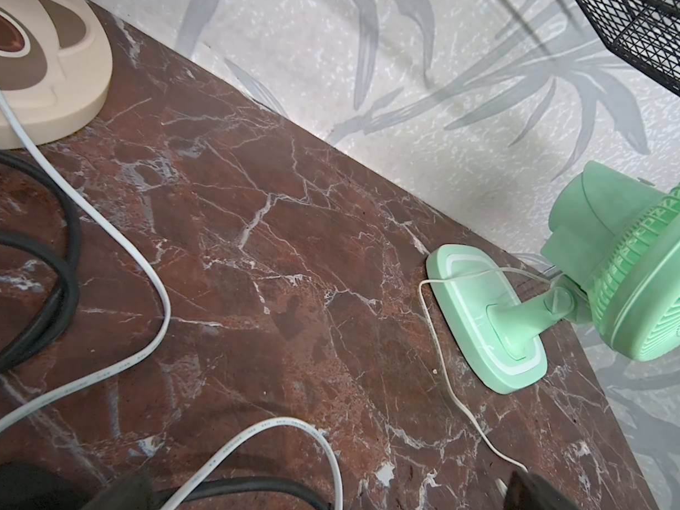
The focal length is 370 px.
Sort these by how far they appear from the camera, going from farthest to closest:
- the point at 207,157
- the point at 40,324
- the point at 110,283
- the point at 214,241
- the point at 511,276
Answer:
the point at 511,276 → the point at 207,157 → the point at 214,241 → the point at 110,283 → the point at 40,324

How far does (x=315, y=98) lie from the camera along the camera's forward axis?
0.487 metres

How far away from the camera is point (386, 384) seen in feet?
1.079

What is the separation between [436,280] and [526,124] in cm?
27.9

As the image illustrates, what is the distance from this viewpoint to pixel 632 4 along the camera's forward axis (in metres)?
0.305

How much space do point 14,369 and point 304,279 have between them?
0.678 feet

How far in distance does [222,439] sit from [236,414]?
0.057ft

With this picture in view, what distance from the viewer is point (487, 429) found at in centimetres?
38.8

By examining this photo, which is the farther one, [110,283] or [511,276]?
[511,276]

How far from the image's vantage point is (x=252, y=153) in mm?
384

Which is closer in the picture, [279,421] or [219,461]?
[219,461]

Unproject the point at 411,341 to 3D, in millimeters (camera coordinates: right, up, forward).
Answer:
(74, -85, 385)

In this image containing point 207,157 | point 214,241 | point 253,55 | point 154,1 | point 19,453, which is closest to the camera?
point 19,453

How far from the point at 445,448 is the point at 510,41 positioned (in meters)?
0.442

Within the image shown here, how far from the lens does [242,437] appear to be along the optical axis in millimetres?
214

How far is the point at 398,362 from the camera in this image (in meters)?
0.354

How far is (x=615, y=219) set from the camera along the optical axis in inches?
15.05

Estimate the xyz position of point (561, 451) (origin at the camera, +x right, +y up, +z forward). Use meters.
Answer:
(0.276, -0.231, 0.461)

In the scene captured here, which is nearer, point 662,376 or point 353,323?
point 353,323

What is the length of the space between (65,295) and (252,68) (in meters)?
0.344

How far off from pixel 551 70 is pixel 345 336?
0.435m

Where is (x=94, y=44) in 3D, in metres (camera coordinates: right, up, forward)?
(-0.191, 0.152, 0.294)

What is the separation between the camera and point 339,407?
0.283m
